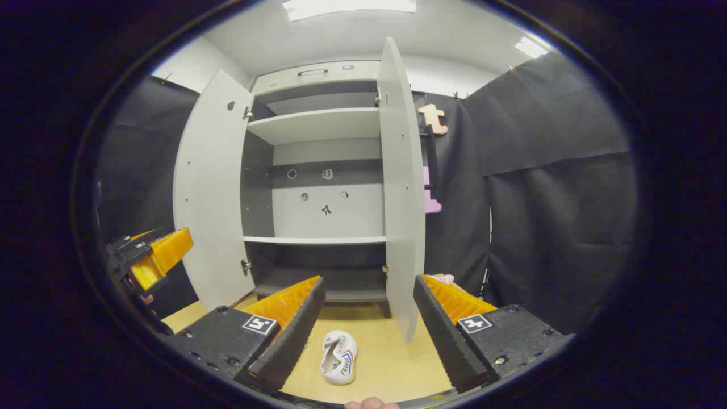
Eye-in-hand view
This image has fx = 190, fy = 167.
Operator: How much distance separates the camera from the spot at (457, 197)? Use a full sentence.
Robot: Along the camera's viewing axis, the spot at (457, 197) is 100.7 cm out.
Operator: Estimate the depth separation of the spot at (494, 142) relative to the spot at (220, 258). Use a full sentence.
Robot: The spot at (494, 142) sits deeper in the scene than the spot at (220, 258), by 46.9 cm.
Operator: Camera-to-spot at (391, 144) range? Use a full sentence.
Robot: The spot at (391, 144) is at a depth of 36.9 cm.
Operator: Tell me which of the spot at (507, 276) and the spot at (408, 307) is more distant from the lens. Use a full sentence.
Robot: Comparing the spot at (408, 307) and the spot at (507, 276), the more distant object is the spot at (507, 276).
